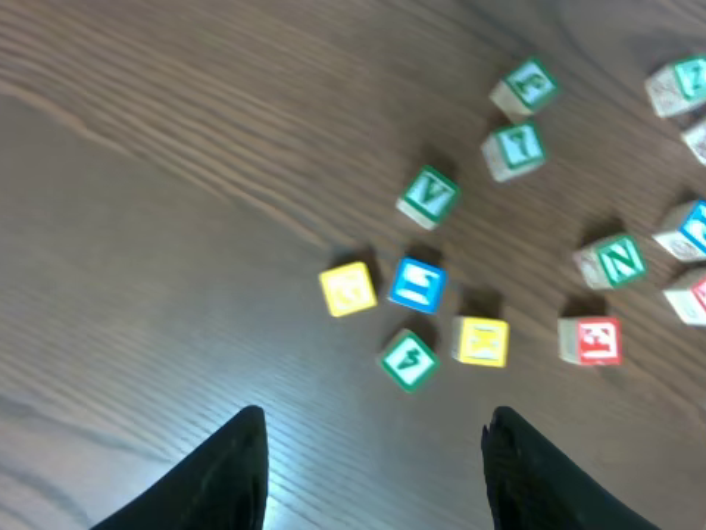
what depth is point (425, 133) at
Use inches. 14.0 in
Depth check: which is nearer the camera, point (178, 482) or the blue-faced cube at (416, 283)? Point (178, 482)
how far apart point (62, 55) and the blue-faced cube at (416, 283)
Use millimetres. 312 mm
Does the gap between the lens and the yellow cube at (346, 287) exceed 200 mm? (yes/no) Yes
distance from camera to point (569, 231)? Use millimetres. 351 mm
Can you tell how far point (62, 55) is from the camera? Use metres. 0.361 m
